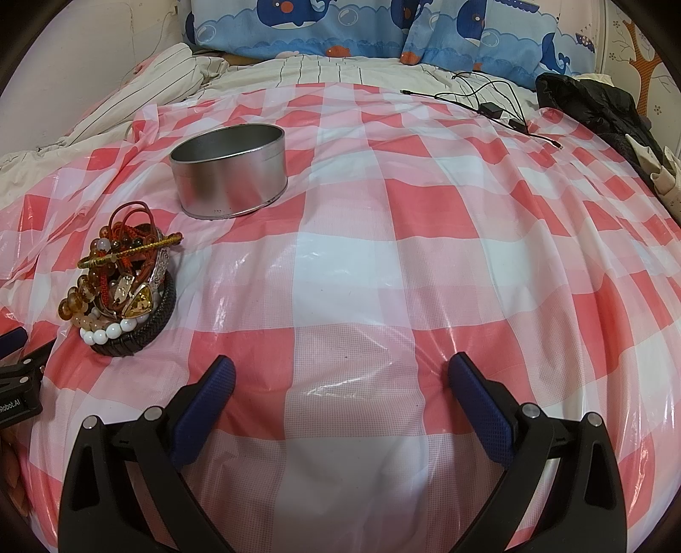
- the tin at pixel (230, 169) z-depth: 16 cm
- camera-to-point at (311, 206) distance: 17 cm
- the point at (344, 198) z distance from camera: 18 cm
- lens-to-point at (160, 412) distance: 6 cm
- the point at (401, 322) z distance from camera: 12 cm
